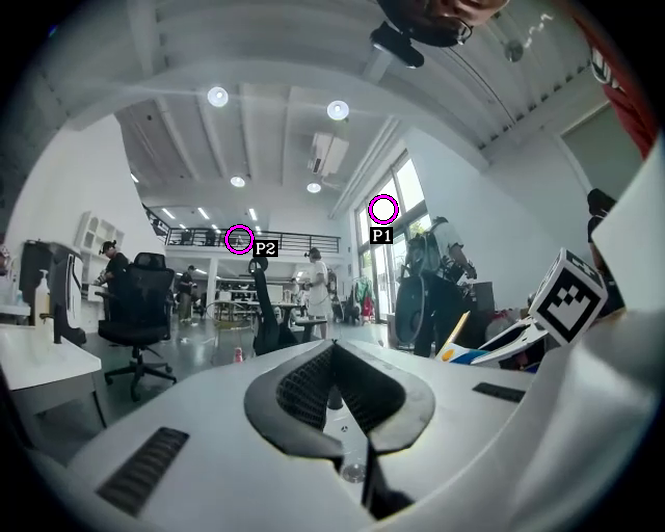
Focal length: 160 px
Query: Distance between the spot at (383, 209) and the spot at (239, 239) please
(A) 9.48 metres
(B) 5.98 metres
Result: (B)
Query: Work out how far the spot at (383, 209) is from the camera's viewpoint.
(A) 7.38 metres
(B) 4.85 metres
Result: (B)
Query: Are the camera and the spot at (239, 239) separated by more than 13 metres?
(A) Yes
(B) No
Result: (B)
